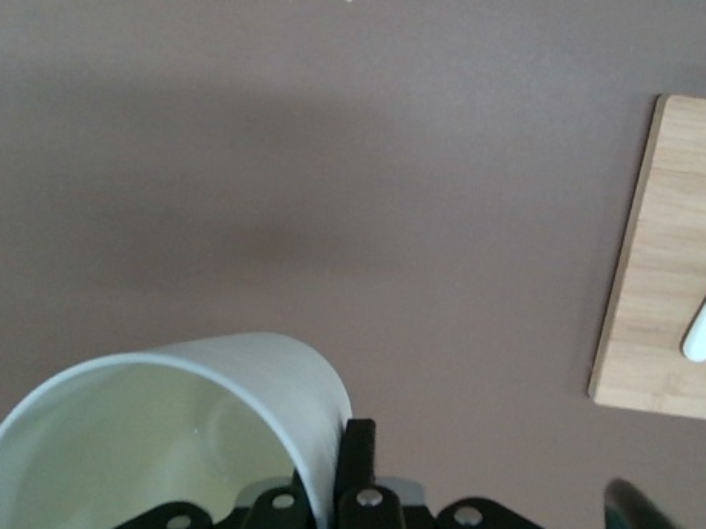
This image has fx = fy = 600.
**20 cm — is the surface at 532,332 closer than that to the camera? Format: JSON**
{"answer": false}

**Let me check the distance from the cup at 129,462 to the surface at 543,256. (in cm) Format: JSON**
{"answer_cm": 34.2}

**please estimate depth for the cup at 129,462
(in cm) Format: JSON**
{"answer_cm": 18.0}

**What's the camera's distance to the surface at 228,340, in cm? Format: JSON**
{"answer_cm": 18.6}

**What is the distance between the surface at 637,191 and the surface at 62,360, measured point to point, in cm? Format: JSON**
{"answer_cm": 46.0}

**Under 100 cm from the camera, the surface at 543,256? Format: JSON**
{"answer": true}

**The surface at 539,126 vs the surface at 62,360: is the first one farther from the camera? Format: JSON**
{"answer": false}

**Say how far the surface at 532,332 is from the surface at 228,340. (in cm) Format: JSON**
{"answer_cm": 32.7}

